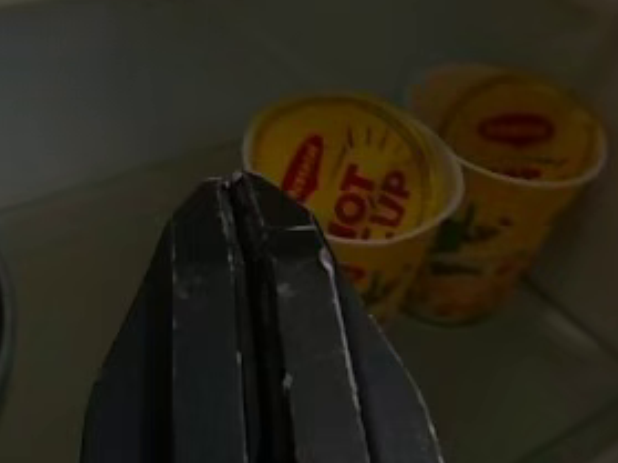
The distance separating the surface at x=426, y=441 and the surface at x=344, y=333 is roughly 1 centimetre.
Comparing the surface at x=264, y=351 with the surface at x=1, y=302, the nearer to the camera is the surface at x=264, y=351.
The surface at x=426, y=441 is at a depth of 7 centimetres.
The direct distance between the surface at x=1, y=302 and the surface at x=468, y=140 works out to 24 centimetres.
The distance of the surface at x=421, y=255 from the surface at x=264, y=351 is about 28 centimetres.
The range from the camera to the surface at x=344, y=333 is 8 centimetres.
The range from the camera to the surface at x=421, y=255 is 35 centimetres.
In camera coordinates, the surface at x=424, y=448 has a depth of 7 centimetres.
